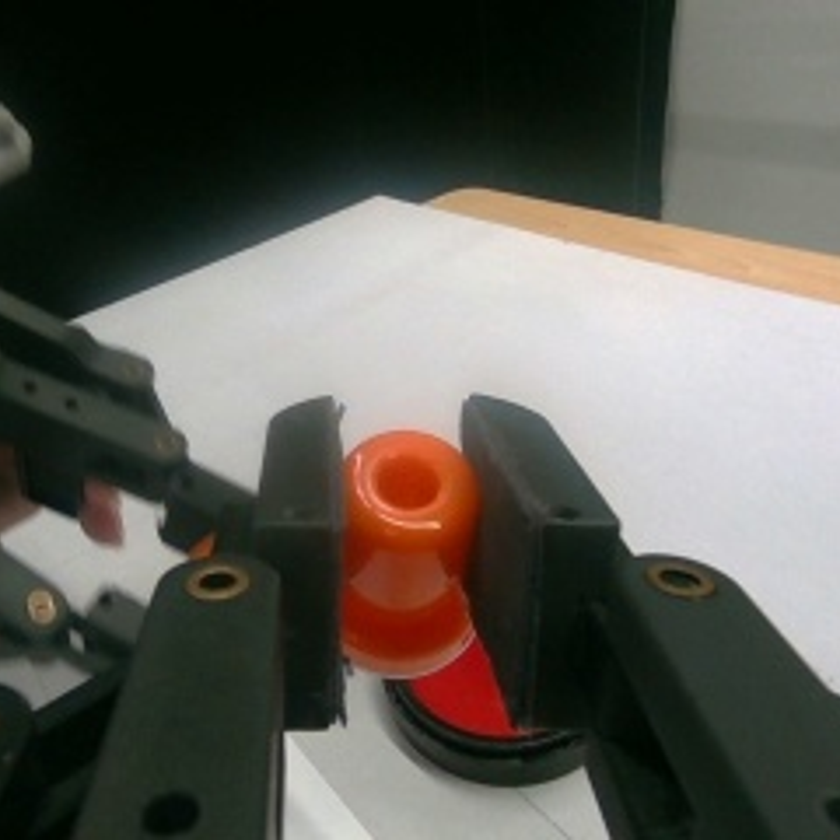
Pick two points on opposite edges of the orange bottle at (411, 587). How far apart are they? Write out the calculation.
Actual size ≈ 3.1 cm
Edges: (411, 432), (411, 680)
Apparent size = 680 - 432 = 248 px
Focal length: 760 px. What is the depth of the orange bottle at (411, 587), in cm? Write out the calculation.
Depth = focal length · actual size / apparent size = 760 · 3.1 / 248 = 9.5 cm
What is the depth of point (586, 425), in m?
0.328
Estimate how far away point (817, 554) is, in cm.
24.8
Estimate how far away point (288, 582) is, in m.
0.073
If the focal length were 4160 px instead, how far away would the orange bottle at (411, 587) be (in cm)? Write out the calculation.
Depth = focal length · actual size / apparent size = 4160 · 3.1 / 248 = 52.0 cm
